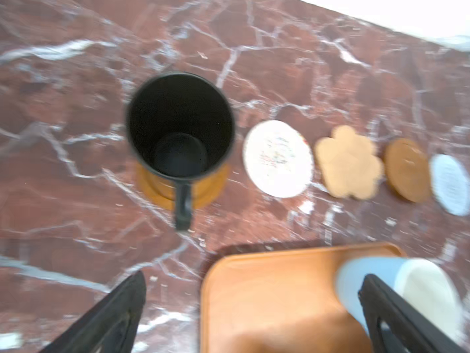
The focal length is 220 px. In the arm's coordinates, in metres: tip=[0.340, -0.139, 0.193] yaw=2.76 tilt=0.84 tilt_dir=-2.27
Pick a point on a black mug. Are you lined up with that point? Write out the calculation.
Black mug: pixel (181, 123)
Where the gripper would land if lowered straight down: (197, 258)
Gap right in the image ~ -0.032 m
Gap up in the image ~ 0.138 m
Image right, in the arm's axes = (cos(yaw), sin(yaw)) = (cos(2.76), sin(2.76)) = (-0.928, 0.372)
Image up, in the arm's axes = (-sin(yaw), cos(yaw)) = (-0.372, -0.928)
Move = gap right * image right + gap up * image up = -0.032 * (-0.928, 0.372) + 0.138 * (-0.372, -0.928) = (-0.022, -0.140) m
New position = tip + move = (0.340, -0.139) + (-0.022, -0.140) = (0.318, -0.279) m
Length of the move = sqrt((-0.022)**2 + (-0.140)**2) = 0.142 m
Lined up (within 0.02 m)? 0.142 >= 0.02, so no
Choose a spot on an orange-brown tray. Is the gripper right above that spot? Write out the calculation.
Orange-brown tray: pixel (274, 313)
Where the gripper would land if lowered straight down: (197, 258)
Gap right in the image ~ 0.094 m
Gap up in the image ~ -0.062 m
Image right, in the arm's axes = (cos(yaw), sin(yaw)) = (cos(2.76), sin(2.76)) = (-0.928, 0.372)
Image up, in the arm's axes = (-sin(yaw), cos(yaw)) = (-0.372, -0.928)
Move = gap right * image right + gap up * image up = 0.094 * (-0.928, 0.372) + (-0.062) * (-0.372, -0.928) = (-0.064, 0.093) m
New position = tip + move = (0.340, -0.139) + (-0.064, 0.093) = (0.276, -0.046) m
Length of the move = sqrt((-0.064)**2 + 0.093**2) = 0.113 m
Lined up (within 0.02 m)? 0.113 >= 0.02, so no
